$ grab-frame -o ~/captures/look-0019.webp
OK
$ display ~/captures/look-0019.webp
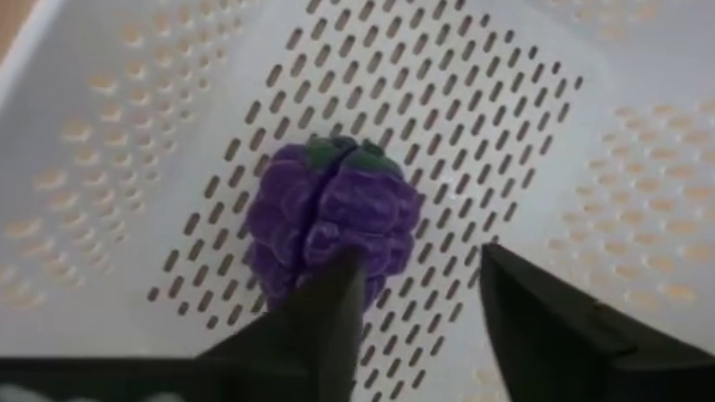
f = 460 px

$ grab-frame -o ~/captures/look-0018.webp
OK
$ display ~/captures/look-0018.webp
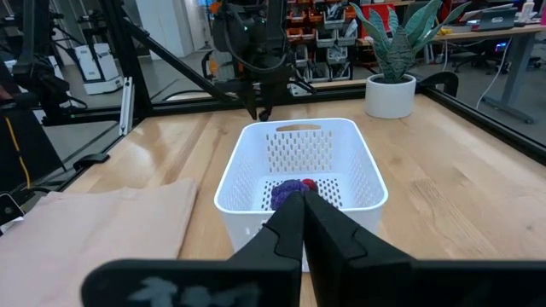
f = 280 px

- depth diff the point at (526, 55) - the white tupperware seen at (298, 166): 239.3 centimeters
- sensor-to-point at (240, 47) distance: 47.0 centimeters
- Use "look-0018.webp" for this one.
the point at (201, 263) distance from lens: 3.5 centimeters
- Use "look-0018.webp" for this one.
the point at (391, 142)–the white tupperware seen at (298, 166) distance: 20.0 centimeters
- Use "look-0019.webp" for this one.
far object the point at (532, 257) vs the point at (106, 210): the point at (532, 257)
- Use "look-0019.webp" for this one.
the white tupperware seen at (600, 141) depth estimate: 17.0 centimeters
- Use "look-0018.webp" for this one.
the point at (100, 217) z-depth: 37.2 centimeters
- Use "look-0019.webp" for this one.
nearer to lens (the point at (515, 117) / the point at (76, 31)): the point at (76, 31)
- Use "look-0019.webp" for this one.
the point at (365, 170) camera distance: 13.6 centimeters
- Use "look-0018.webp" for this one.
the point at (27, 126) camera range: 219.6 centimeters
